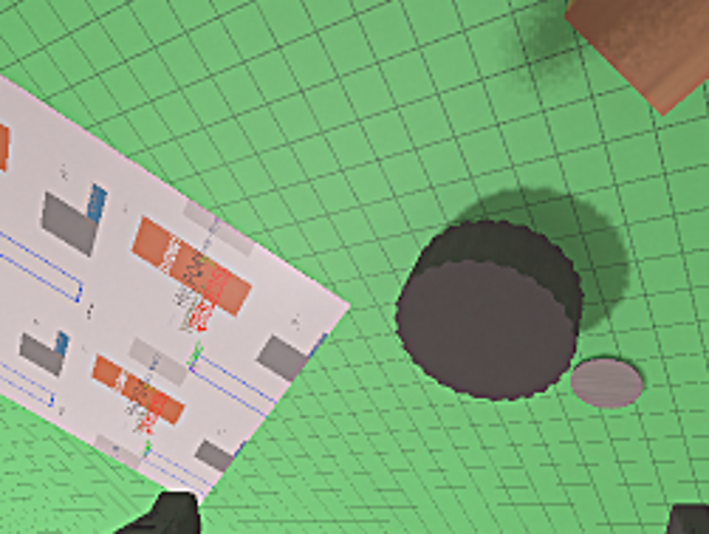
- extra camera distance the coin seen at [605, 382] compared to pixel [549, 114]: 4.3 cm
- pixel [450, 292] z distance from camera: 19.6 cm
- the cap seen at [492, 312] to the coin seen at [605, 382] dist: 6.0 cm
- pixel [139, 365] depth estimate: 31.9 cm
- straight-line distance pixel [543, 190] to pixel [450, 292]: 4.0 cm
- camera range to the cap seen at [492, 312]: 19.5 cm
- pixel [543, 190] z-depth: 19.1 cm
